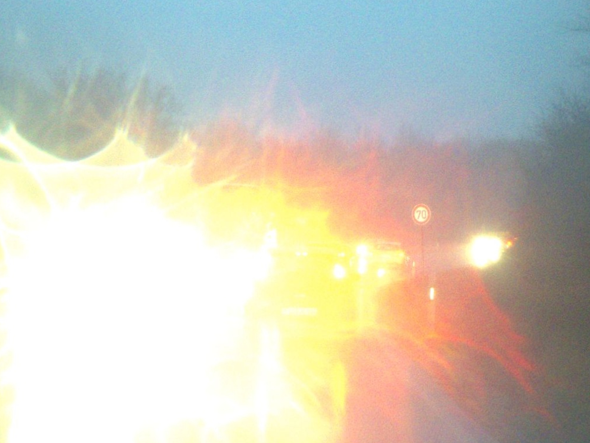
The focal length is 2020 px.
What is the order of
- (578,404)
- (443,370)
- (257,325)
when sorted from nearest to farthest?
(578,404), (257,325), (443,370)

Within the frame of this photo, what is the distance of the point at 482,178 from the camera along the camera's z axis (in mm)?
73240

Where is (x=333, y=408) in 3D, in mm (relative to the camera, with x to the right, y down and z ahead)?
(542, 2626, 28466)

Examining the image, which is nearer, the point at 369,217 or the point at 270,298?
the point at 270,298

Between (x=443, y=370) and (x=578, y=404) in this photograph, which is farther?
(x=443, y=370)

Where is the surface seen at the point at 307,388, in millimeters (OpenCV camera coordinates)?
(187, 2354, 28649)

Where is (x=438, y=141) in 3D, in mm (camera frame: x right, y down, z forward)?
(5208, -2876, 73366)

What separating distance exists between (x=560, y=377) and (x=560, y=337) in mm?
8635

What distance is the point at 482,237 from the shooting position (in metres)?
73.2

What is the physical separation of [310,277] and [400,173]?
44835 millimetres

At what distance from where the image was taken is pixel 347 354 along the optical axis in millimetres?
28568

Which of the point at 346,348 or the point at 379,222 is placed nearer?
the point at 346,348

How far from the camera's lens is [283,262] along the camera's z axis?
28754 mm

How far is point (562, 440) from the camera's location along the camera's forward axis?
16269 millimetres

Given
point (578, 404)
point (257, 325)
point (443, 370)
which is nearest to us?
point (578, 404)

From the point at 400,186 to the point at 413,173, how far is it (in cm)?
67

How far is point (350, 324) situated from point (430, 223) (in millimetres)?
44879

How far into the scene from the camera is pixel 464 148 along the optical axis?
73285 millimetres

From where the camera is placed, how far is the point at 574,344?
30529mm

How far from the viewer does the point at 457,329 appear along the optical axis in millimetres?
32610

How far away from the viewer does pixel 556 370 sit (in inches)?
856

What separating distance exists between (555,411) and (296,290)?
10.6 metres

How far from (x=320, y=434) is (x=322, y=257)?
2510mm
